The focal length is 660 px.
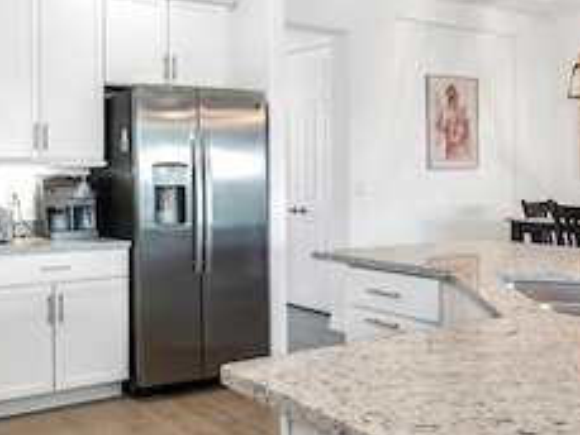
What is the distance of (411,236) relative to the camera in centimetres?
598

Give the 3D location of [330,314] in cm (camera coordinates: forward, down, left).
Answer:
(588, 82, -27)

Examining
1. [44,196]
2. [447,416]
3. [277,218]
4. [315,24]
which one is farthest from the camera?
[315,24]

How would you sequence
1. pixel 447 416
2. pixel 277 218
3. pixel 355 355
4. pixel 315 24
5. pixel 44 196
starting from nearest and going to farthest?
1. pixel 447 416
2. pixel 355 355
3. pixel 44 196
4. pixel 277 218
5. pixel 315 24

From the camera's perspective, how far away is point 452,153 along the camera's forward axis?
20.5ft

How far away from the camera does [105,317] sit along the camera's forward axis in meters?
3.53

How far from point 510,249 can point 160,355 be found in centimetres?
185

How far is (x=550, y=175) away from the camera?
7.04m

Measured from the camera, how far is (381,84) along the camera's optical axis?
574 cm

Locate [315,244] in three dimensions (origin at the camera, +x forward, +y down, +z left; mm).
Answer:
(6130, 228, -157)

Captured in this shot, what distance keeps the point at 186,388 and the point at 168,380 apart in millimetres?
203

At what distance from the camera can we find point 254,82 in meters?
4.24

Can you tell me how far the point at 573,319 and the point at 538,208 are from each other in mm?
4310

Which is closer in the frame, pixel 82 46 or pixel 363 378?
pixel 363 378

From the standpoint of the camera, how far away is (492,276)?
2.32 metres

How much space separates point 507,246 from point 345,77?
2.72 metres

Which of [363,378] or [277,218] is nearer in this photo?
[363,378]

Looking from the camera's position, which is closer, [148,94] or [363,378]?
[363,378]

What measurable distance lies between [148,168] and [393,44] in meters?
2.98

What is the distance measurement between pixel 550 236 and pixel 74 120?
3.62 m

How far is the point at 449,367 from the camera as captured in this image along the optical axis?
1.24 m

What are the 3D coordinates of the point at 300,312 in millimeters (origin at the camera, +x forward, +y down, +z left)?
(6235, 855, -23)

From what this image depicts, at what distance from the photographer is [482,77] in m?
6.54
